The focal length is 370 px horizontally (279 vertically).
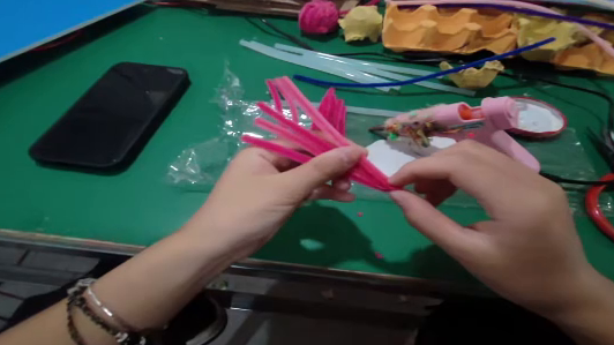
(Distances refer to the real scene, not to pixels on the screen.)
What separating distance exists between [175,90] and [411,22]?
0.282m

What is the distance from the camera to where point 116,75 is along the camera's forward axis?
36.7 centimetres

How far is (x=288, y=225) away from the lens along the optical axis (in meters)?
0.285

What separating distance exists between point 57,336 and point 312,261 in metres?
0.149

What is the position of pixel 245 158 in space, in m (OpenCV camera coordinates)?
(-0.035, -0.010, 0.210)

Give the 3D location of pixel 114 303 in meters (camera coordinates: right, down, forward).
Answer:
(-0.095, 0.086, 0.188)

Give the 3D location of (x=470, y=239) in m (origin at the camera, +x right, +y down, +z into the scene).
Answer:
(0.077, 0.042, 0.172)

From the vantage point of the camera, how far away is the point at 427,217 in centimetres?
18.2

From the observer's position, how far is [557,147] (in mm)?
342

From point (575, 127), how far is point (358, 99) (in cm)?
22.1

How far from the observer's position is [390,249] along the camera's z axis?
265mm

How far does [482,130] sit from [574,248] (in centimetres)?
14.3

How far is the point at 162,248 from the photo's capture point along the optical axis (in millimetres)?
195

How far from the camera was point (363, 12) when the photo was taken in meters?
0.412

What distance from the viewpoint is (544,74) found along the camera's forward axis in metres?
0.407

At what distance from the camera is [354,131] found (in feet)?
1.127
